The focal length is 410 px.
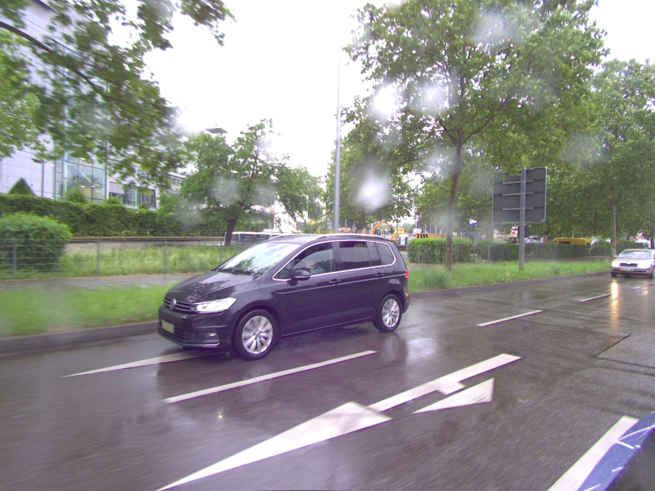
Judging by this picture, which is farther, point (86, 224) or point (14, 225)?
point (86, 224)

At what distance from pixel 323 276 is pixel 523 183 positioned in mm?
18628

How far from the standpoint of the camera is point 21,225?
44.9ft

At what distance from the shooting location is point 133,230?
1058 inches

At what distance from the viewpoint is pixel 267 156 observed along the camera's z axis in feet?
86.8

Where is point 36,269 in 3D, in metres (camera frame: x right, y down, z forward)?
(-10.43, 0.82, 13.95)

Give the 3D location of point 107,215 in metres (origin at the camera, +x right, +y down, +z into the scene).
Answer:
(-13.57, -1.81, 24.27)

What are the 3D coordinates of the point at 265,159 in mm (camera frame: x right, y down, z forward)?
(-3972, -5305, 25716)

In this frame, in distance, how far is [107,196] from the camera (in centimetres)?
3063

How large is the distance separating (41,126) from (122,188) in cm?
315

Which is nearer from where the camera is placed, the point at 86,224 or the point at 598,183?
the point at 86,224

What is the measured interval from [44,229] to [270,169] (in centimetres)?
1377

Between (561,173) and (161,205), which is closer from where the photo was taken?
(161,205)

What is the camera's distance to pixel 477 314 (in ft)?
29.8

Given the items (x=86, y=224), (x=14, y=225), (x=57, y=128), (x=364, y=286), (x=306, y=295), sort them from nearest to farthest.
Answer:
(x=306, y=295) → (x=364, y=286) → (x=57, y=128) → (x=14, y=225) → (x=86, y=224)

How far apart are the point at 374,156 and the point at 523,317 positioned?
35.1 feet

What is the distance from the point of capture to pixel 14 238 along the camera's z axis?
1341 cm

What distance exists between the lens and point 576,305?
10.8m

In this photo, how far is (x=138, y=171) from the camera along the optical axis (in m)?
10.4

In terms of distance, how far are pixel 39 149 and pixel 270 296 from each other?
27959 millimetres

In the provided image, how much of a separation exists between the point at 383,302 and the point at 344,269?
3.45 ft

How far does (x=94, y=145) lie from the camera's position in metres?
10.5

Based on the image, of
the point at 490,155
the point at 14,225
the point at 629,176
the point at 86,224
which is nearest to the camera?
the point at 14,225
